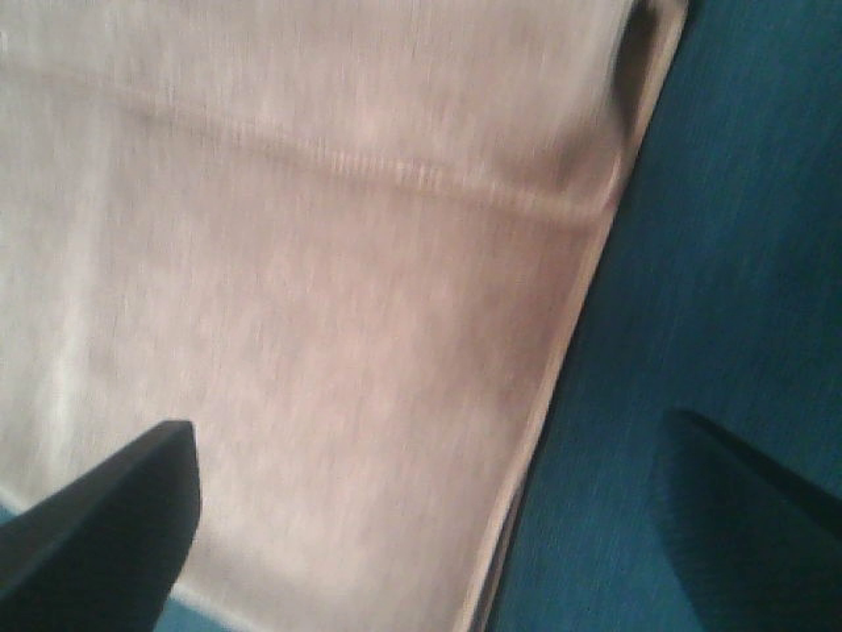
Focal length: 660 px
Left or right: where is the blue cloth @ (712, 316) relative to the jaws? right
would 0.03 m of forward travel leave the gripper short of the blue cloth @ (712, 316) yes
